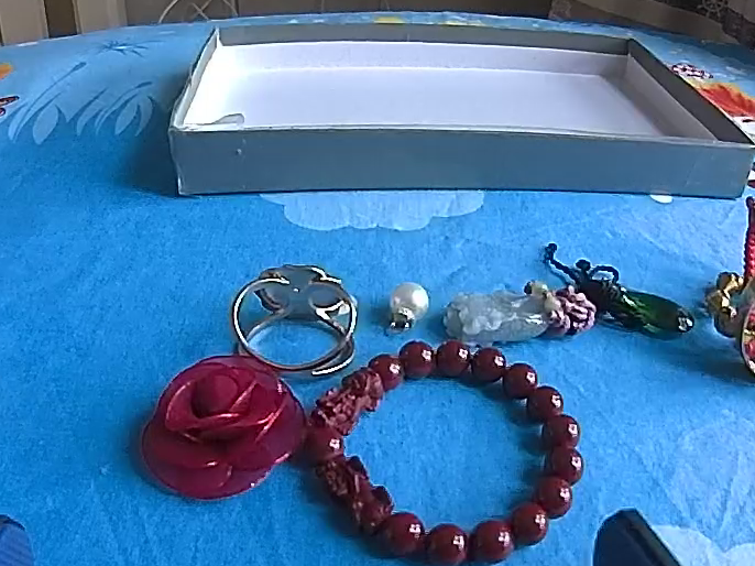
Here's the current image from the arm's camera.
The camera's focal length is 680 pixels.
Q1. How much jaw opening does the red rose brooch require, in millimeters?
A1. about 45 mm

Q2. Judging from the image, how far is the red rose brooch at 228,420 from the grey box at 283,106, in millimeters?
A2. about 250 mm

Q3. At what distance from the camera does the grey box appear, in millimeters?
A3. about 379 mm

